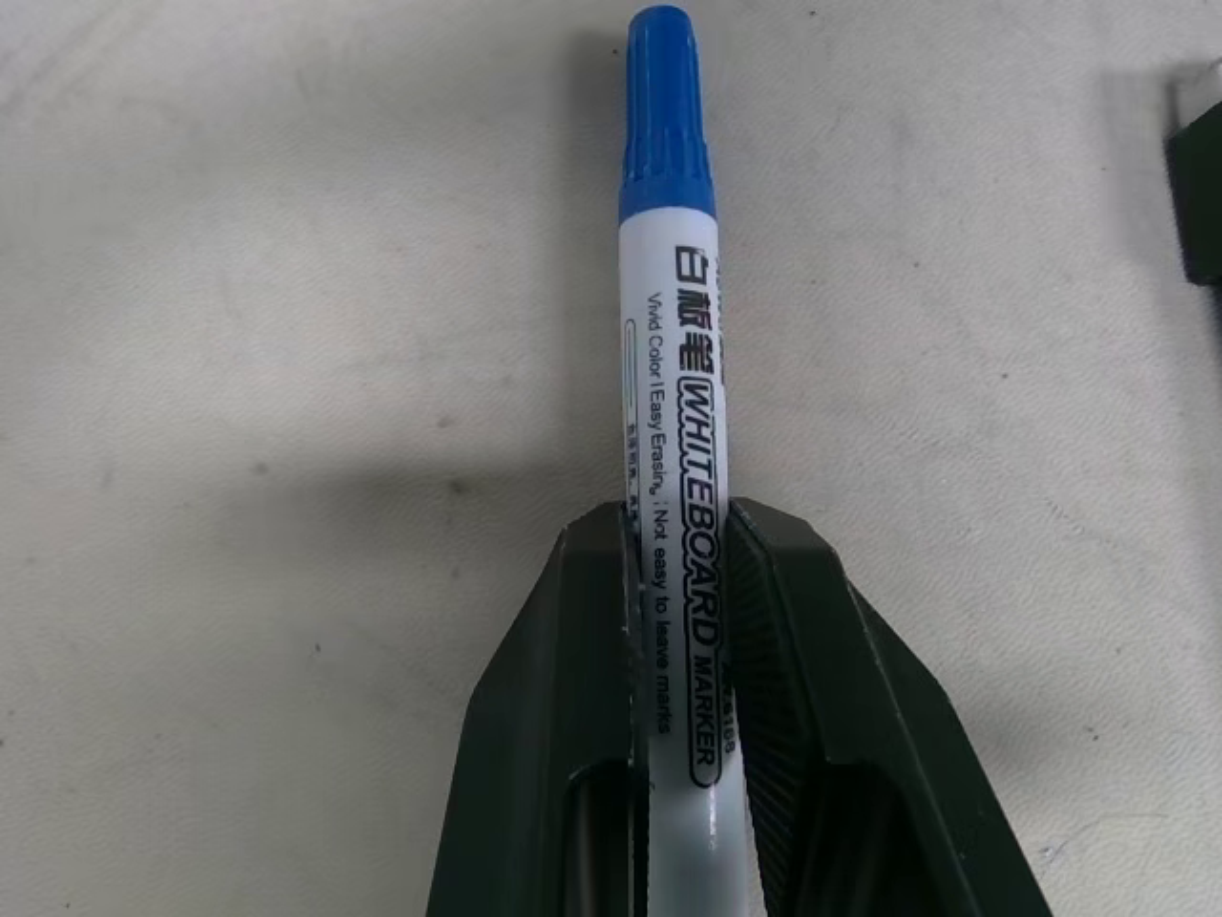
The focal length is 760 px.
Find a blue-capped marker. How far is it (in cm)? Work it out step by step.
Pixel: (669, 218)
Endpoints: (627, 464), (726, 460)
Size in pixels = √((726 − 627)² + (464 − 460)²) = 99 px
Physical size ≈ 1.2 cm
Depth = focal length × physical size / size in pixels = 760 × 1.2 / 99 = 9.2 cm
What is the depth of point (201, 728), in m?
0.098
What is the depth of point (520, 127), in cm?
11.3
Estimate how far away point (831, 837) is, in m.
0.062
